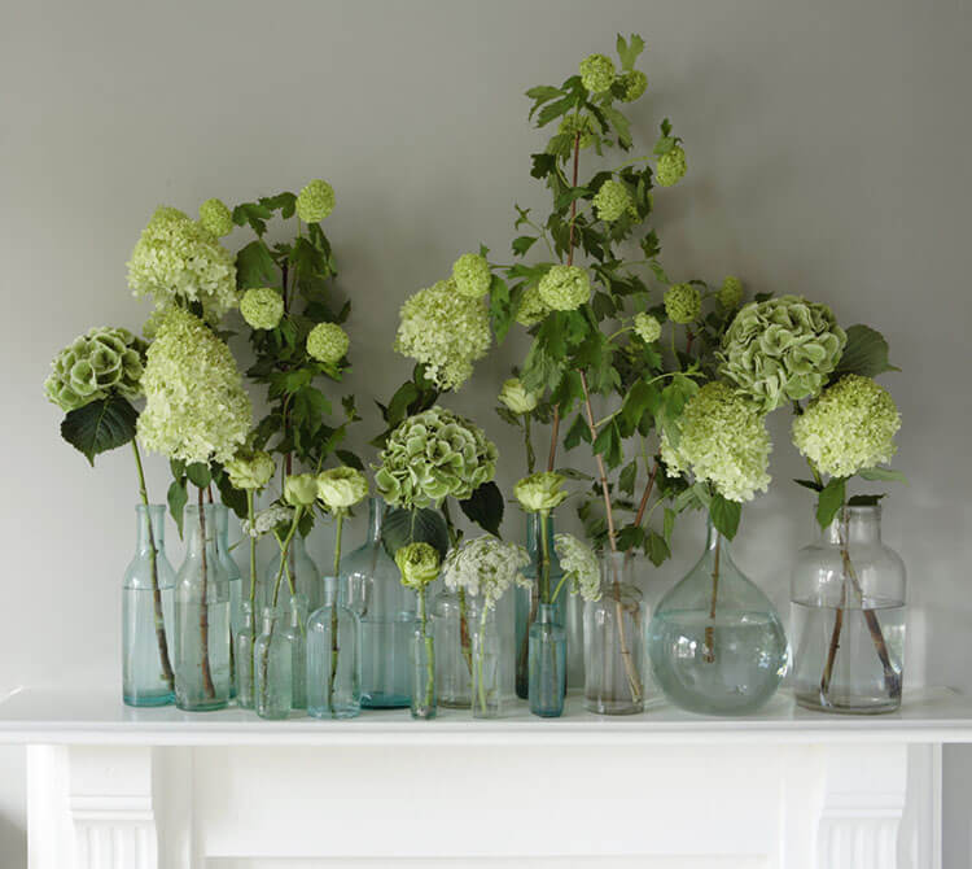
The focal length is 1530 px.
<question>What's the end-to-end length of the clear glass jar seen at (848, 618)?</question>
<answer>0.24 m.</answer>
<question>What's the end-to-end length of the green hydrangea flower head seen at (192, 393)?</question>
<answer>0.18 m.</answer>
<question>What's the end-to-end length of the clear glass bottle seen at (201, 619)?</question>
<answer>0.23 m.</answer>
<question>Report the depth value at the clear glass jar seen at (848, 618).</question>
<answer>1.77 m.</answer>
<question>The clear glass jar seen at (848, 618) — how wide is it in reality?</question>
<answer>0.13 m.</answer>
<question>0.1 m of clearance, enough for the clear glass bottle seen at (201, 619)?</question>
<answer>Yes.</answer>
